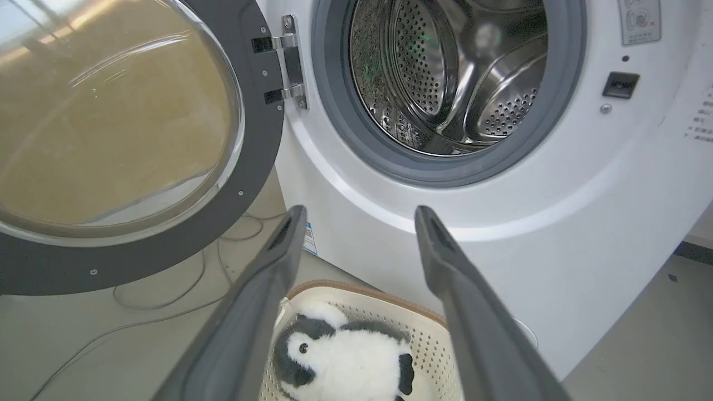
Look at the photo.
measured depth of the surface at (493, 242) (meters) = 0.369
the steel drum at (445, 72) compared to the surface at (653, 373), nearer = surface at (653, 373)
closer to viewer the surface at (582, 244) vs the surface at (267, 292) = surface at (267, 292)
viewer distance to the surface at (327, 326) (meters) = 0.437
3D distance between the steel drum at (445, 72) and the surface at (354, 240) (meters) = 0.466
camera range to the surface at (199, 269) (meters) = 0.736
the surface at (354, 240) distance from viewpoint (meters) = 0.559
